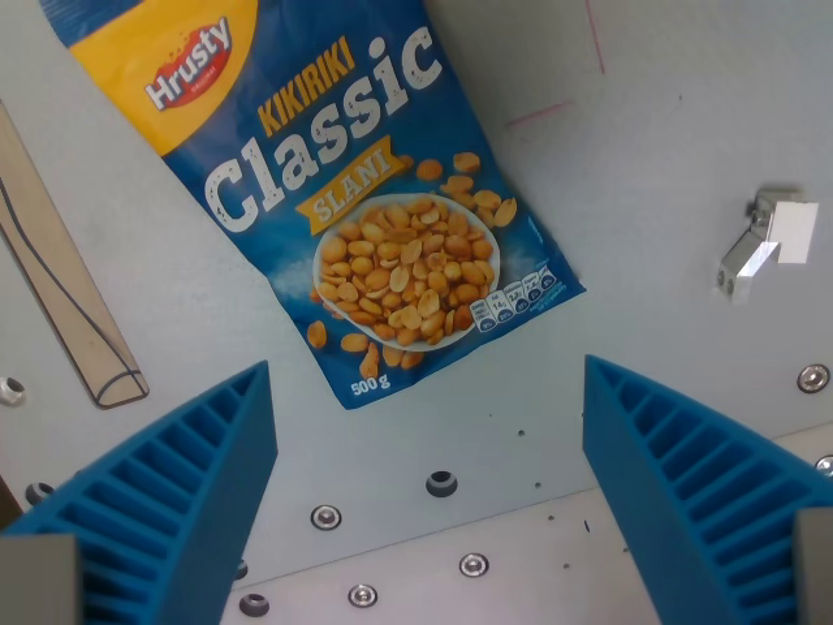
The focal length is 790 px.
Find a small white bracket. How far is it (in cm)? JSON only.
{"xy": [765, 241], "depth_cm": 38.3}
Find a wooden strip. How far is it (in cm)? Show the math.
Position in the image: (59, 280)
Opposite edges: (23, 274), (76, 247)
Apparent span = √((76 - 23)² + (274 - 247)²) = 59 px
Physical span ≈ 3.1 cm
Depth = focal length × physical span / apparent span = 790 × 3.1 / 59 = 41.5 cm
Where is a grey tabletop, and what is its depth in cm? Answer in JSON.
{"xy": [651, 156], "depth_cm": 38.4}
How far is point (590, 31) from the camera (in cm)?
35.9
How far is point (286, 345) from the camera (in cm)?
42.2
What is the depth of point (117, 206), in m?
0.388
